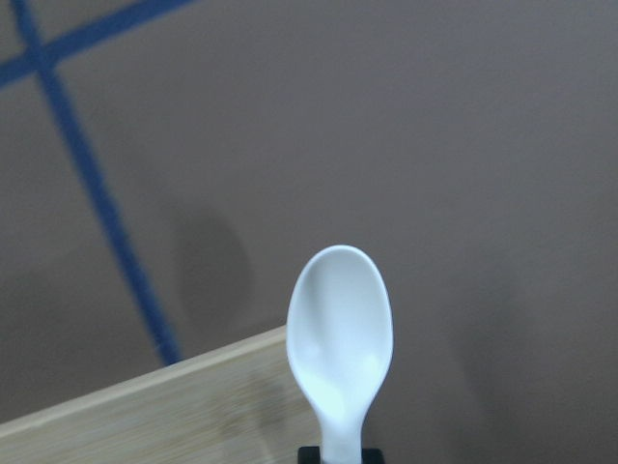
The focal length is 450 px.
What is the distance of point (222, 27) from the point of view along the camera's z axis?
20.1 centimetres

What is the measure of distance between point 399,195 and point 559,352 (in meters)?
0.109

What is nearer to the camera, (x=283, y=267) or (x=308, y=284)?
(x=308, y=284)

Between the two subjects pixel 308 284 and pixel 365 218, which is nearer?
pixel 308 284

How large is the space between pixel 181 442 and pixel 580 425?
0.189 m

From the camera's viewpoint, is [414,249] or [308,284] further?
[414,249]

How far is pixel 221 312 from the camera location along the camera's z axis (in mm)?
205

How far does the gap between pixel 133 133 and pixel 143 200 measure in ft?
0.098

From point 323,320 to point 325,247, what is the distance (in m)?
0.069

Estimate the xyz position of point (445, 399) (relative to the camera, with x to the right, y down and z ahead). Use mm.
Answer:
(65, 79, 214)

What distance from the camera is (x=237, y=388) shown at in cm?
19.0

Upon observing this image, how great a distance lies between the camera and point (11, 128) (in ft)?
0.648

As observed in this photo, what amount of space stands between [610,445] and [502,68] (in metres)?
0.191

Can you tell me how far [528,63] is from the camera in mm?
210

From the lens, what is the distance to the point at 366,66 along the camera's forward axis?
206mm

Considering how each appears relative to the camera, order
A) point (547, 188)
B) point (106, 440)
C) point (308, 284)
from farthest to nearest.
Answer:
1. point (547, 188)
2. point (106, 440)
3. point (308, 284)

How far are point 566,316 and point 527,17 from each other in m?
0.142

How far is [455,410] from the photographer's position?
214 millimetres

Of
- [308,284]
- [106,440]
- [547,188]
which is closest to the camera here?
[308,284]

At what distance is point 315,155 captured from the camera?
0.206 m

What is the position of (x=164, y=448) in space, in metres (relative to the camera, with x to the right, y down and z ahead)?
(-0.061, 0.090, 0.189)

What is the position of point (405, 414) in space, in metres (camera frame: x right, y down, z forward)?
(0.045, 0.085, 0.213)

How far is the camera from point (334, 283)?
146 millimetres
